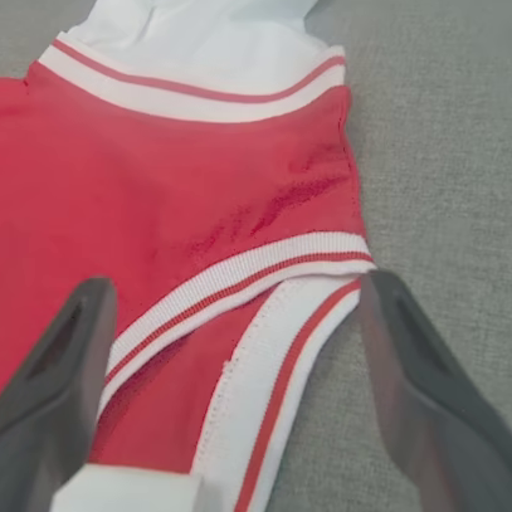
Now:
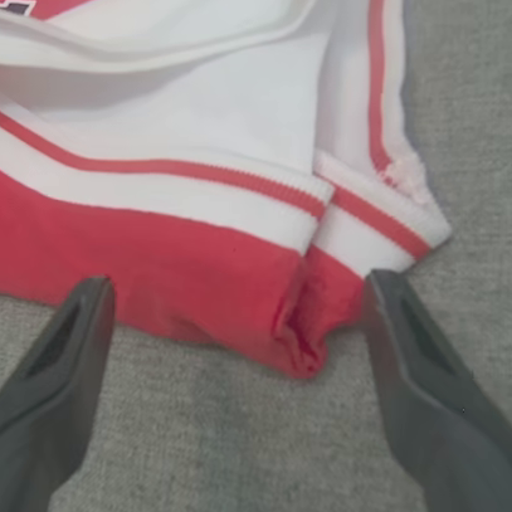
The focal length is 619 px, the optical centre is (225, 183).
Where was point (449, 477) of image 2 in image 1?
on the gripper
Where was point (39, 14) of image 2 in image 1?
out of view
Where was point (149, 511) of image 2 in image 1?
out of view
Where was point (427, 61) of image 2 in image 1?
out of view
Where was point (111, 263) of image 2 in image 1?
out of view
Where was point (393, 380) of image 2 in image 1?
on the gripper
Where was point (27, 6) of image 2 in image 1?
out of view
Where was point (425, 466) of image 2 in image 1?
on the gripper
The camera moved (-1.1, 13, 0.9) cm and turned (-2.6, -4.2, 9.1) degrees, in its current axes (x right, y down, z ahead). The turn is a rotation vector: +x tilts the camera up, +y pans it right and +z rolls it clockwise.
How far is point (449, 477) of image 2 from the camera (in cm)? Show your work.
Same point in image 1: it moves with the camera, so can't triangulate
Estimated depth ≈ 6.9 cm
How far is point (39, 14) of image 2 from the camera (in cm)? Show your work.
Same point in image 1: out of view, so can't triangulate
Estimated depth ≈ 19.7 cm
